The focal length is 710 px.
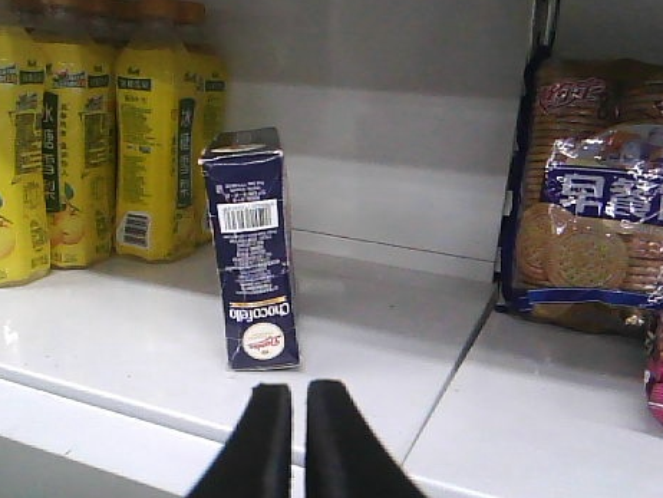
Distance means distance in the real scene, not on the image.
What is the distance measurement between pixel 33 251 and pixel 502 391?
1.109 feet

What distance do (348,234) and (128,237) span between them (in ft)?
0.660

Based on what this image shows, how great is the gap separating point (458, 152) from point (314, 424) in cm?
53.4

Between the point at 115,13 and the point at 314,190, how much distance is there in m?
0.235

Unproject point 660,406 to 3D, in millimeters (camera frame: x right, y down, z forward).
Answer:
(151, 73, 335)

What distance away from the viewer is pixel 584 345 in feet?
1.553

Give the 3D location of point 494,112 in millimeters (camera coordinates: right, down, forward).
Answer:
(134, -112, 596)

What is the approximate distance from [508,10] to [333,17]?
15.0 centimetres

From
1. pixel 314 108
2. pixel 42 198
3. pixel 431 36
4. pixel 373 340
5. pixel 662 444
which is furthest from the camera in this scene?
pixel 314 108

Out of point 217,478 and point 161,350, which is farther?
point 161,350

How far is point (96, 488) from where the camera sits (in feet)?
2.347

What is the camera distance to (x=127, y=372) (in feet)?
1.254

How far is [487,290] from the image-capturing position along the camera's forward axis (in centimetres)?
59.2

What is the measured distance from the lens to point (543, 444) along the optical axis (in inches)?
13.03

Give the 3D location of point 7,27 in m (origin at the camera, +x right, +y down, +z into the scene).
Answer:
(-0.217, -0.148, 0.470)

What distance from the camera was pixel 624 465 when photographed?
1.039 feet

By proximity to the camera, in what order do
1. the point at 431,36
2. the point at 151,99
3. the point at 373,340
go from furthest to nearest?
the point at 431,36, the point at 151,99, the point at 373,340

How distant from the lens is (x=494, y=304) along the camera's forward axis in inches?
22.00

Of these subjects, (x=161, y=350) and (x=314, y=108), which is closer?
(x=161, y=350)

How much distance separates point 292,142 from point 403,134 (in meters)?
0.108

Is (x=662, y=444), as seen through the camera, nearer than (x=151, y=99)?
Yes

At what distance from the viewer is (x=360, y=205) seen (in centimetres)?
65.4

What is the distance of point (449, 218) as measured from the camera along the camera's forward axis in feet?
2.051
